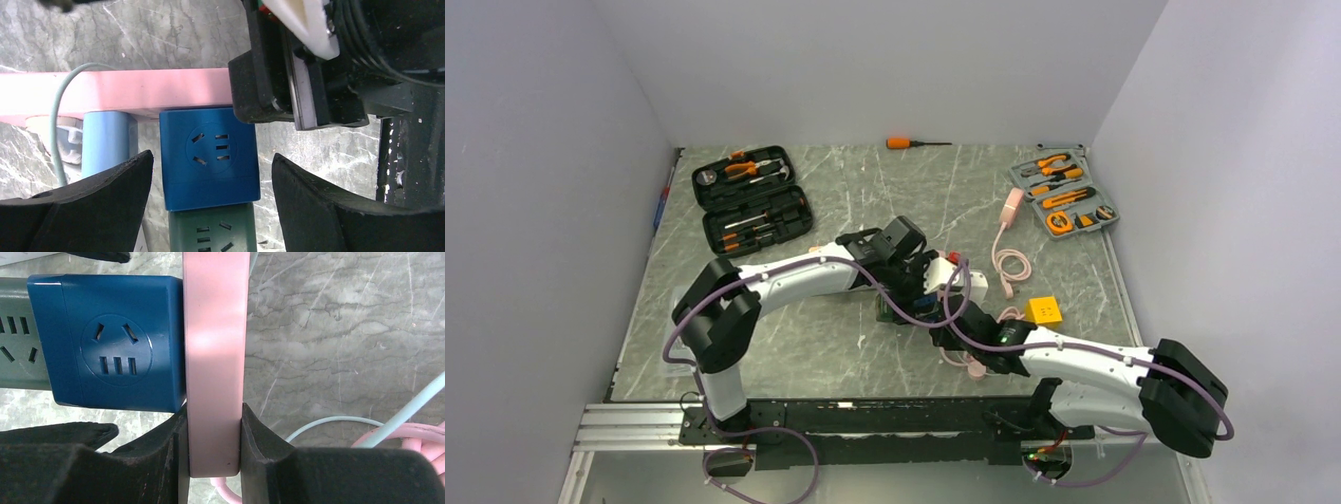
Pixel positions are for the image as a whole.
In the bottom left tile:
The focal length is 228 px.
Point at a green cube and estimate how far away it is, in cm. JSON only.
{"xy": [15, 352], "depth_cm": 10.8}
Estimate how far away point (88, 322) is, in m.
0.090
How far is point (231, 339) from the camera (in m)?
0.096
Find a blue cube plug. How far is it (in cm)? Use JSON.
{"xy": [110, 341], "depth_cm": 9.3}
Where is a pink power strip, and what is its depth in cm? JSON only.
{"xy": [216, 347], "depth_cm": 9.7}
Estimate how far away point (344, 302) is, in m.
0.147
